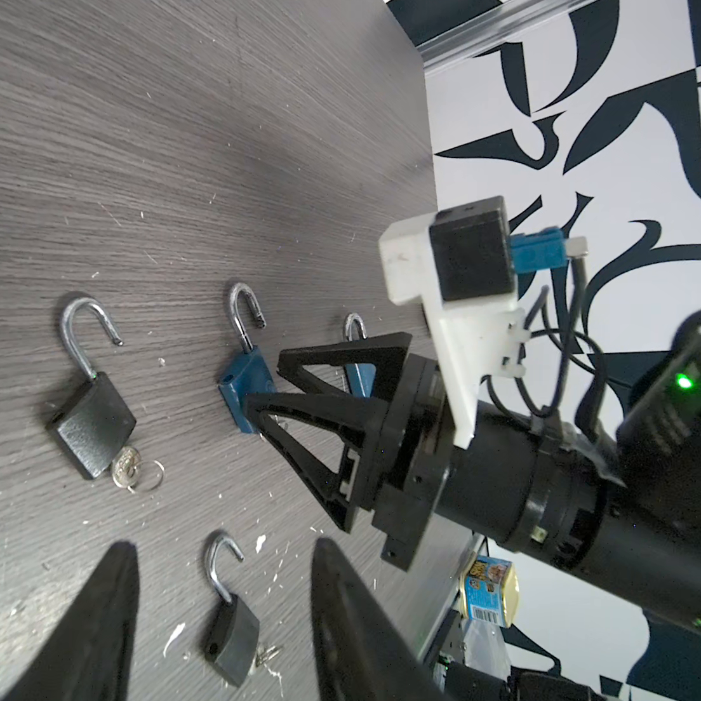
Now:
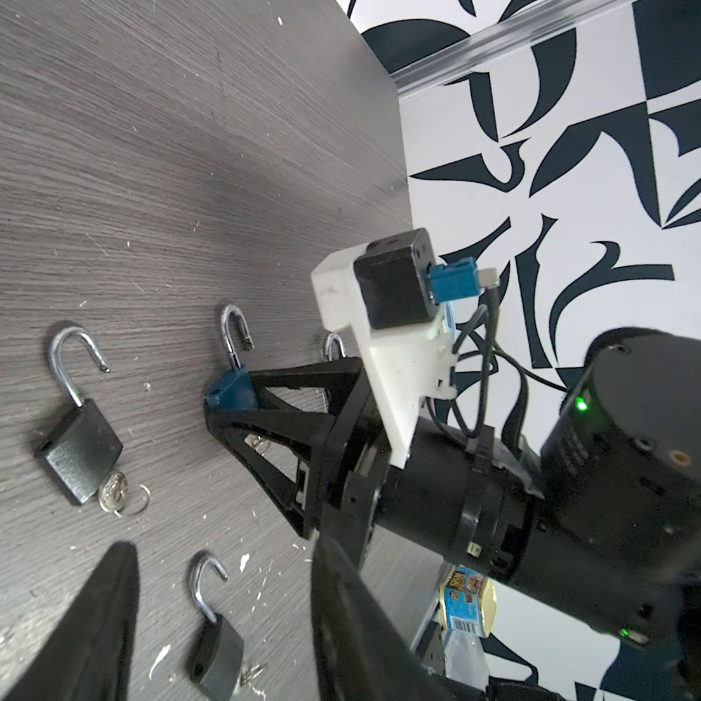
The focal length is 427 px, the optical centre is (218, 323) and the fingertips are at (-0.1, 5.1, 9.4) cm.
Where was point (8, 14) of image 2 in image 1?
out of view
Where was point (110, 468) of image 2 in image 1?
[123, 443]
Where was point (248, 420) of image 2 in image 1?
[288, 404]
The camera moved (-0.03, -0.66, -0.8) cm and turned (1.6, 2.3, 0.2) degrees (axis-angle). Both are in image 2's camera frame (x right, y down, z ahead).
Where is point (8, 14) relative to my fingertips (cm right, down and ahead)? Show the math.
Match in image 1: out of view, so can't triangulate
Depth ≈ 18.8 cm
Right of the camera ≈ -9.3 cm
Down from the camera ≈ -12.7 cm
Offset = (right, down, depth) - fingertips = (-9.3, -12.7, 18.8) - (-0.1, 5.1, 9.4) = (-9.2, -17.8, 9.4) cm
Is that point where the fingertips would close? no
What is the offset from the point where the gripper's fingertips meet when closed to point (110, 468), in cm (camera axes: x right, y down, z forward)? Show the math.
Match in image 1: (123, 443)
Lens distortion: small, but non-square pixels can throw off triangulation
Depth ≈ 19.0 cm
Right of the camera ≈ -4.8 cm
Down from the camera ≈ 6.1 cm
Offset = (right, down, depth) - fingertips = (-4.8, 6.1, 19.0) - (-0.1, 5.1, 9.4) = (-4.7, 1.0, 9.6) cm
Is that point where the fingertips would close? no
